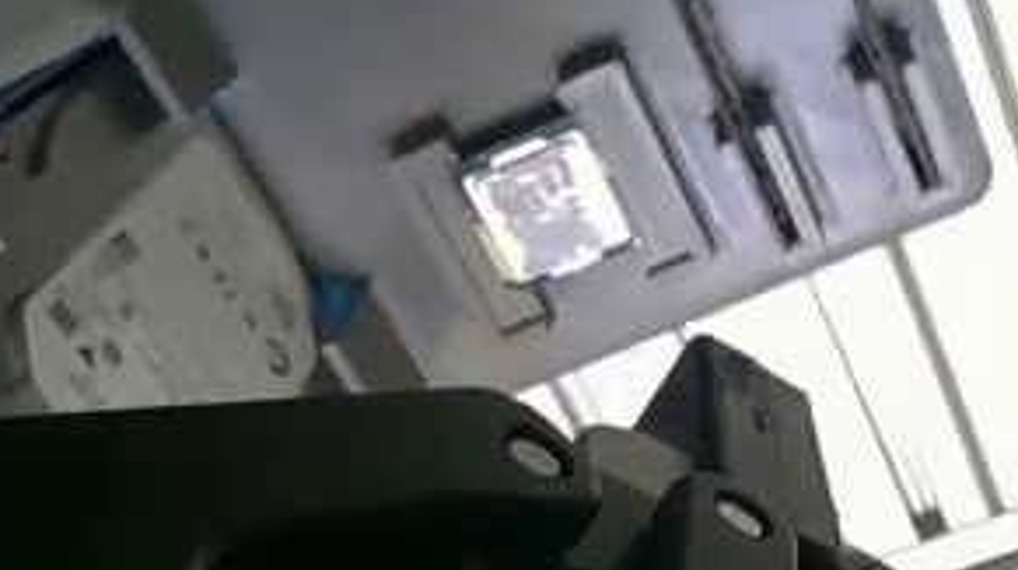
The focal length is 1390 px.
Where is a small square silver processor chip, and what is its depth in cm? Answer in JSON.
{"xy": [540, 197], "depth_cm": 33.9}
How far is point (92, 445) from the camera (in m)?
0.087
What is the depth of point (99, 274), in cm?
27.4
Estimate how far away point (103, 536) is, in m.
0.081
